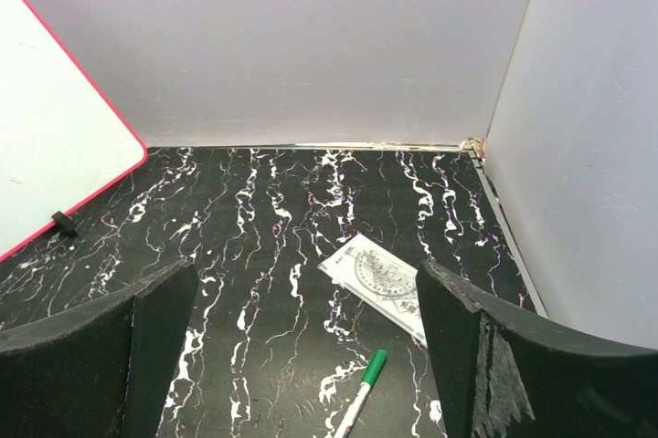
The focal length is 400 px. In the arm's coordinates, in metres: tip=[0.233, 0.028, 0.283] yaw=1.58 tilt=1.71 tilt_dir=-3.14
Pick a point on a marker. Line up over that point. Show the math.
Marker: pixel (379, 356)
Where the gripper would land: below the image
Offset right in the image ≈ 0.064 m
Offset up in the image ≈ 0.112 m
Image right, in the arm's axes = (cos(yaw), sin(yaw)) = (cos(1.58), sin(1.58)) = (-0.009, 1.000)
Image up, in the arm's axes = (-sin(yaw), cos(yaw)) = (-1.000, -0.009)
Move = offset right × image right + offset up × image up = 0.064 × (-0.009, 1.000) + 0.112 × (-1.000, -0.009) = (-0.113, 0.063) m
Target = tip + move = (0.233, 0.028) + (-0.113, 0.063) = (0.120, 0.091) m
Distance to move = √((-0.113)² + 0.063²) = 0.129 m
Lined up before the move (within 0.02 m)? 0.129 ≥ 0.02, so no
